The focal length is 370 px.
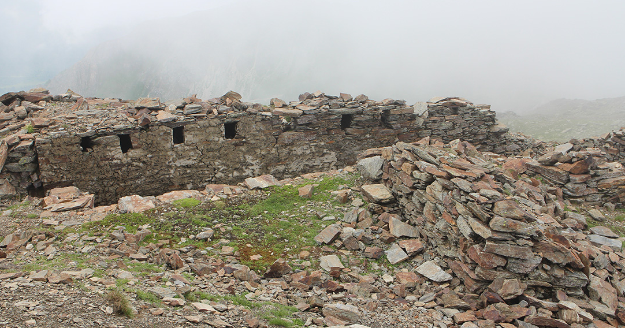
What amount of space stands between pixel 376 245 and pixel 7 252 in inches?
261

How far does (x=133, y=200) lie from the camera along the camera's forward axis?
861 cm

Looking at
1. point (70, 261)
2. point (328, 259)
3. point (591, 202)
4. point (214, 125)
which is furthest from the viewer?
point (214, 125)

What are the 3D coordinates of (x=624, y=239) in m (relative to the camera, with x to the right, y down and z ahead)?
(6.53, 1.58, 7.75)

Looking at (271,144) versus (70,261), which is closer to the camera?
(70,261)

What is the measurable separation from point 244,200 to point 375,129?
6385mm

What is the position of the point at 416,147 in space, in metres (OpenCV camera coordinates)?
(2.40, -0.38, 8.55)

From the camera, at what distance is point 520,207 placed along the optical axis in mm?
6035

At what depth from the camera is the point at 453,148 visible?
30.7 ft

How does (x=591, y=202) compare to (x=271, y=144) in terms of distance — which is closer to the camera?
(x=591, y=202)

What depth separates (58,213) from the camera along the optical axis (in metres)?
7.91

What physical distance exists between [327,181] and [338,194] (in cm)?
107

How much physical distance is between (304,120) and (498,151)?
27.4ft

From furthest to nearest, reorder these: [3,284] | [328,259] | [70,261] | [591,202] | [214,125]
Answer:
[214,125]
[591,202]
[328,259]
[70,261]
[3,284]

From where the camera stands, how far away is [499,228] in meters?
5.82

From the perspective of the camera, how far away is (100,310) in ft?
13.3

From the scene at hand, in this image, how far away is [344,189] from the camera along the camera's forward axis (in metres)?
9.69

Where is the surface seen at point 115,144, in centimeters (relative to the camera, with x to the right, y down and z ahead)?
(-555, -54, 1044)

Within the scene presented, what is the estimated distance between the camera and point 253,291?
5.76 m

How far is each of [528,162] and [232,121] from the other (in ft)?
28.3

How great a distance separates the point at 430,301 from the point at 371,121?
8.60 metres

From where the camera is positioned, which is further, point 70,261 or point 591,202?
point 591,202

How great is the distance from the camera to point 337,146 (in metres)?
13.4
